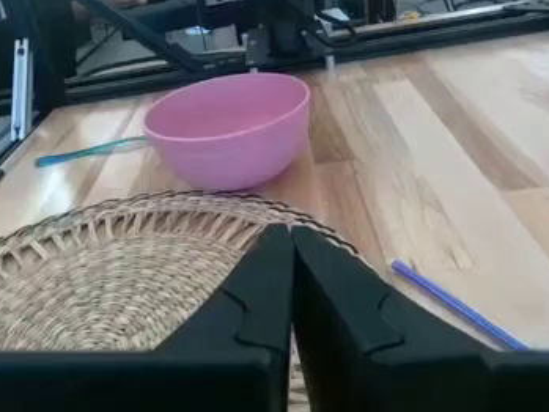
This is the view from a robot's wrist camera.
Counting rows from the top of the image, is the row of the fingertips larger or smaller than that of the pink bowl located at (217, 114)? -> The row number is larger for the fingertips.
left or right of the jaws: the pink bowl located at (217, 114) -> Left!
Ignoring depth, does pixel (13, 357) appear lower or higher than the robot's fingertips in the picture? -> In the picture, pixel (13, 357) appears lower than the robot's fingertips.
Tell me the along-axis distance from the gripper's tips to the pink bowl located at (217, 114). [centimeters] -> It's 42.4 centimeters.
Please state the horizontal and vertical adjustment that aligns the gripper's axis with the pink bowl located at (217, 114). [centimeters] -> Go 3.6 centimeters left and 8.9 centimeters down.
